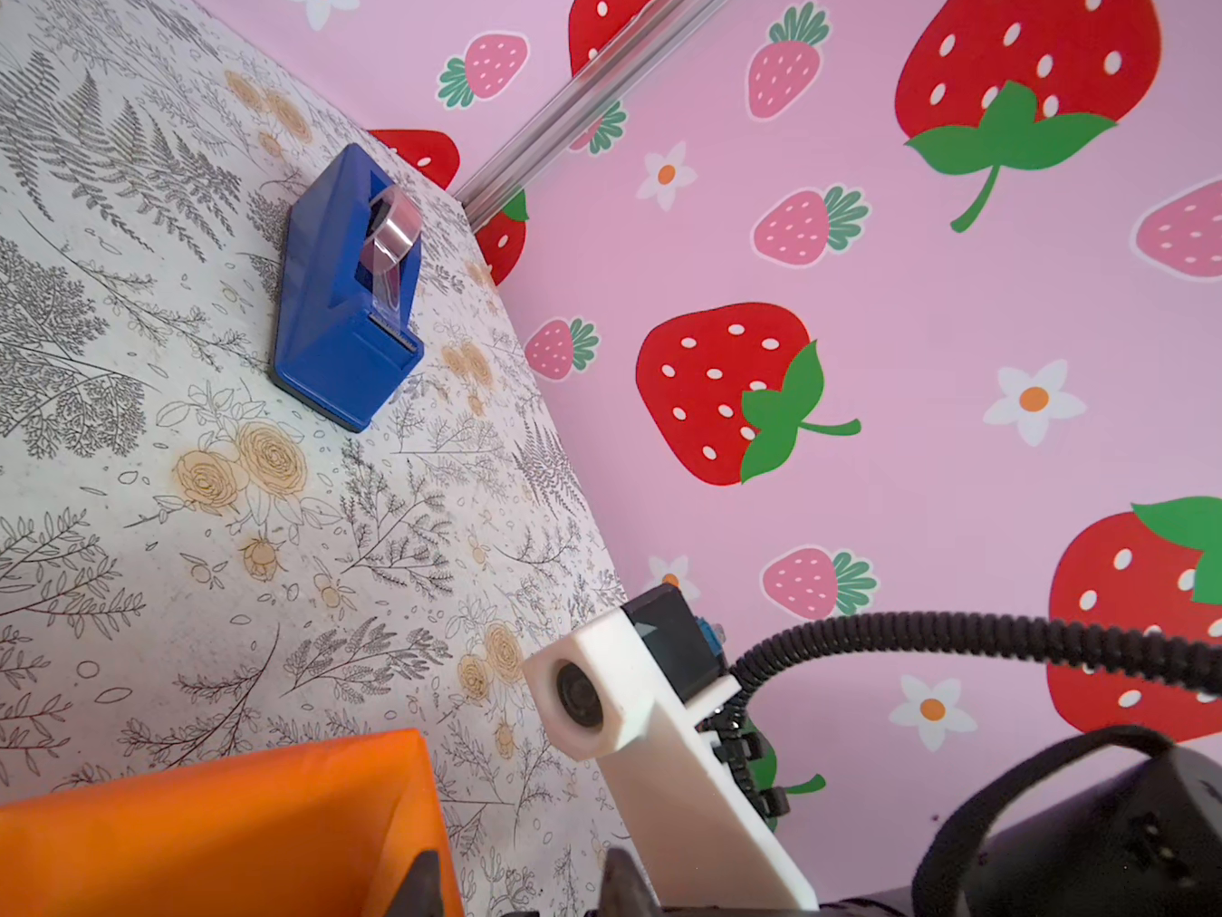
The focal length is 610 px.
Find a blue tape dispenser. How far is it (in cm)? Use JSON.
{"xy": [347, 350], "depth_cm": 31.1}
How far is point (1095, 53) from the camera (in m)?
0.460
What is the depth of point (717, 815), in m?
0.127
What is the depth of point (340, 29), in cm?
49.8
